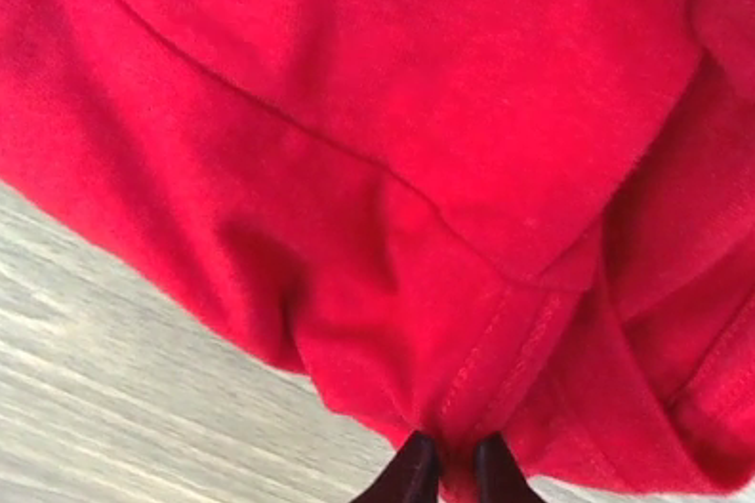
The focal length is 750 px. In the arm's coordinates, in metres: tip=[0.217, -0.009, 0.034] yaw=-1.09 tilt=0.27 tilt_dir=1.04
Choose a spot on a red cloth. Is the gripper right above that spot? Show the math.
Red cloth: pixel (563, 166)
Spot straight below the gripper: (473, 368)
Error right in the image ≈ 0.017 m
Error up in the image ≈ 0.055 m
Image right, in the arm's axes = (cos(yaw), sin(yaw)) = (cos(-1.09), sin(-1.09)) = (0.462, -0.887)
Image up, in the arm's axes = (-sin(yaw), cos(yaw)) = (0.887, 0.462)
Move = error right · image right + error up · image up = 0.017 · (0.462, -0.887) + 0.055 · (0.887, 0.462) = (0.057, 0.010) m
Goal = tip + move = (0.217, -0.009) + (0.057, 0.010) = (0.274, 0.001) m
Length of the move = √(0.057² + 0.010²) = 0.058 m
Lined up (within 0.02 m)? 0.058 ≥ 0.02, so no
